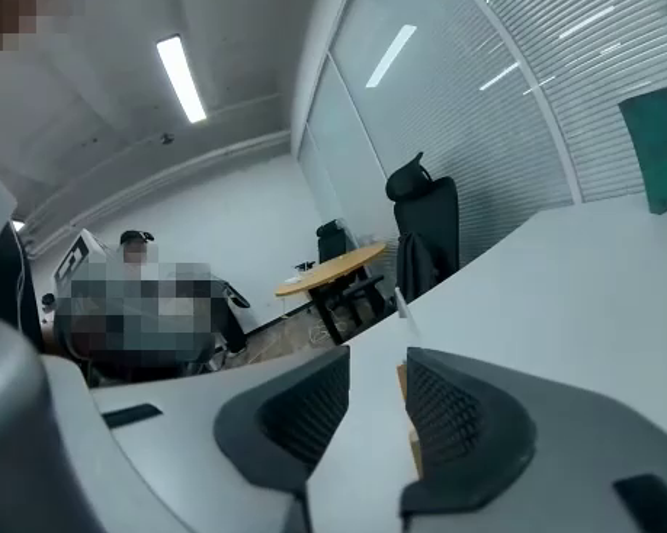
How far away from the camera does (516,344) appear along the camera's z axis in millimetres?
210

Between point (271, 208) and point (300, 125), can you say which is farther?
point (271, 208)

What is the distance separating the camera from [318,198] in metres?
3.48

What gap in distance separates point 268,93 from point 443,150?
3.57m

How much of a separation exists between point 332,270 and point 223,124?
3379mm

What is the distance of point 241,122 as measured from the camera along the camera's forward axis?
10.860 feet

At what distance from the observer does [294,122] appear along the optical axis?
9.514 feet

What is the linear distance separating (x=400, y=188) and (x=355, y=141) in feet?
3.05

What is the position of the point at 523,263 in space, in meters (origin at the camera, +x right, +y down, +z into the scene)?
(0.403, 0.003, 0.360)

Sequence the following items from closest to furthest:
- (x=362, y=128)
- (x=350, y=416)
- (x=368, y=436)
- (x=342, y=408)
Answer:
(x=342, y=408), (x=368, y=436), (x=350, y=416), (x=362, y=128)

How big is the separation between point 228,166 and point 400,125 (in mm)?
3472

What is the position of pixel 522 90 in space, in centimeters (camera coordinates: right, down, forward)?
(62.5, -61.0, 43.4)

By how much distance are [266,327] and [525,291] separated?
13.279 feet

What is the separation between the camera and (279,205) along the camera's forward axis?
382.2 cm

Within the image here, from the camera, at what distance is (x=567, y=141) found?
1.241 ft

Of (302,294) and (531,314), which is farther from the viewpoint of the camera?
(302,294)

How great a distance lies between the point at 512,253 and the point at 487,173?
21.30 inches

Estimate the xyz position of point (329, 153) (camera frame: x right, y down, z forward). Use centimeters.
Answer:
(-8.5, -126.6, 229.4)

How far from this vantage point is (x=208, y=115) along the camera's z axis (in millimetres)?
2496

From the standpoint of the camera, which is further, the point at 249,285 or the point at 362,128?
the point at 249,285

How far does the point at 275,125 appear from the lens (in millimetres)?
3458

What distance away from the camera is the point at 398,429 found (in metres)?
0.21

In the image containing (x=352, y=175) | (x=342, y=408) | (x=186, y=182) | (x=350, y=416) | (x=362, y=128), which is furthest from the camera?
(x=186, y=182)
